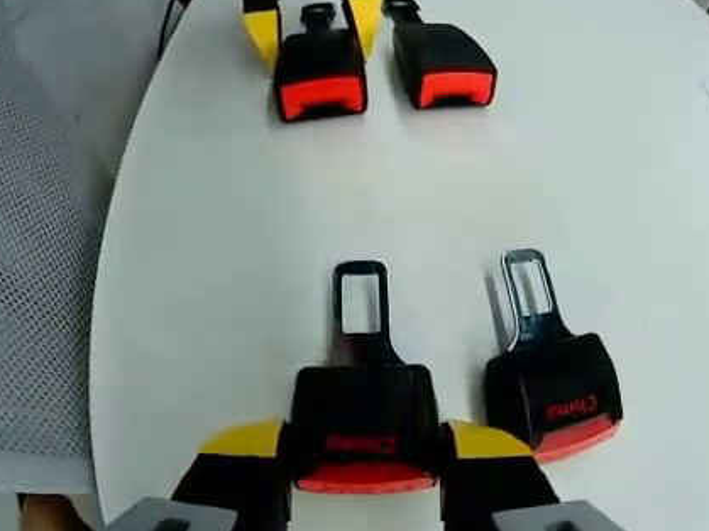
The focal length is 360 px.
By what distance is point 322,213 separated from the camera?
16.6 cm

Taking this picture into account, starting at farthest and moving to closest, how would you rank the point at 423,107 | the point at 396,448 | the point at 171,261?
the point at 423,107, the point at 171,261, the point at 396,448

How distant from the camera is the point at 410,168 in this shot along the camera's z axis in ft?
0.580

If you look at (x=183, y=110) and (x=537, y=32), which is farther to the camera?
(x=537, y=32)

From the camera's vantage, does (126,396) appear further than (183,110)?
No

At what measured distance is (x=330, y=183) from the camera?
174 mm

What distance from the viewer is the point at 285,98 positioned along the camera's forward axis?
17.4 centimetres

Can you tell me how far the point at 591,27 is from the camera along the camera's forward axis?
0.266 meters

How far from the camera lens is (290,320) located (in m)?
0.145

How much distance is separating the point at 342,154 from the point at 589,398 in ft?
0.530

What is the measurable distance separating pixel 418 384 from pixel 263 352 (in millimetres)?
63

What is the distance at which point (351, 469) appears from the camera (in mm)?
107

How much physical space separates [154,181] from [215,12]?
0.228 metres

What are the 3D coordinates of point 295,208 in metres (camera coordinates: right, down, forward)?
(-0.028, -0.027, 0.168)

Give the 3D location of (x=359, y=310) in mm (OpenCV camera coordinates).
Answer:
(2, 18, 146)

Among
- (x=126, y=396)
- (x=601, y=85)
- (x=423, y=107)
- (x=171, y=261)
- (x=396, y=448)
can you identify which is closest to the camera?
(x=396, y=448)

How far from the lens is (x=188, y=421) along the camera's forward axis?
12.7 centimetres

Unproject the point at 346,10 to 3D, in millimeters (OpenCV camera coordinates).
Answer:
(-5, -165, 190)

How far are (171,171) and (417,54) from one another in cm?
15.6

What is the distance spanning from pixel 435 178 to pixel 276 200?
80mm

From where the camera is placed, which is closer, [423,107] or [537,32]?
[423,107]

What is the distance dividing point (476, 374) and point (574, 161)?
5.62 inches

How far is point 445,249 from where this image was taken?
15.7cm
